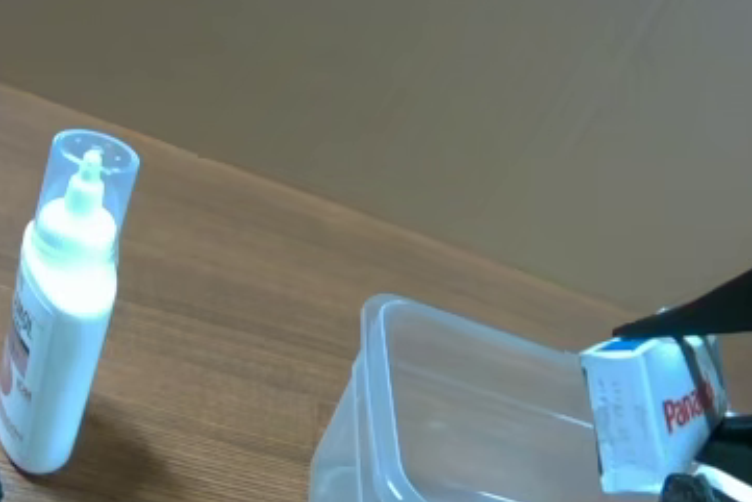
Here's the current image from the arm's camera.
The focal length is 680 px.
If the image centre were the origin and the x-axis pointed left, would the small white bottle located at <69, 244>'s x value be positive or negative?
(A) negative (B) positive
Answer:
B
To drag the small white bottle located at <69, 244> away from the centre of the photo, which way should it be pulled, left or right?
(A) left (B) right
Answer:
A
